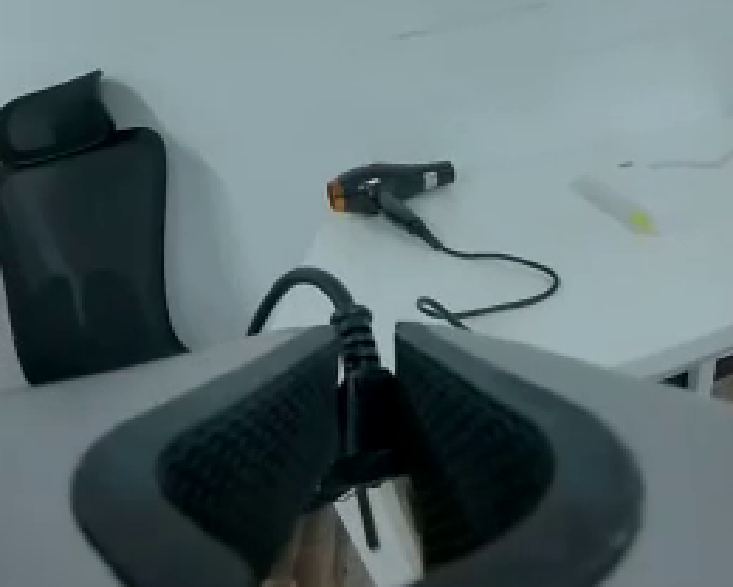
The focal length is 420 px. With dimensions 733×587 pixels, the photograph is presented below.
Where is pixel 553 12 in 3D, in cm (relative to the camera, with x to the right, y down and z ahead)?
(38.2, -52.6, 66.6)

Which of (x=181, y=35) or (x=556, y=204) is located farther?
(x=181, y=35)

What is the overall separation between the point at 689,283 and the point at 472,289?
0.220 meters

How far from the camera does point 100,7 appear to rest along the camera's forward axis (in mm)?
726

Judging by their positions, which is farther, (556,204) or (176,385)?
(556,204)

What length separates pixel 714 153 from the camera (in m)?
0.579

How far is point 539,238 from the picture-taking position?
527 millimetres

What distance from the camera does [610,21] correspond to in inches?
26.05

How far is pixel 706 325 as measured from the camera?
0.313 meters

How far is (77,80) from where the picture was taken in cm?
74.8

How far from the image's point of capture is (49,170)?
817mm

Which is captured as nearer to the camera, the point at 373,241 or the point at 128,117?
the point at 373,241

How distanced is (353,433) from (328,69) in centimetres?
79.7

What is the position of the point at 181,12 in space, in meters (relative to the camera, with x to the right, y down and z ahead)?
(-0.409, -0.559, 0.722)

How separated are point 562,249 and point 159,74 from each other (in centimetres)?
86.4

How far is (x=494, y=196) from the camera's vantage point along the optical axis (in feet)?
2.272

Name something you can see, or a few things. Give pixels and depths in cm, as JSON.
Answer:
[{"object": "hair dryer", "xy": [390, 184], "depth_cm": 71.8}]

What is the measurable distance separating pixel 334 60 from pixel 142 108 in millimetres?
461
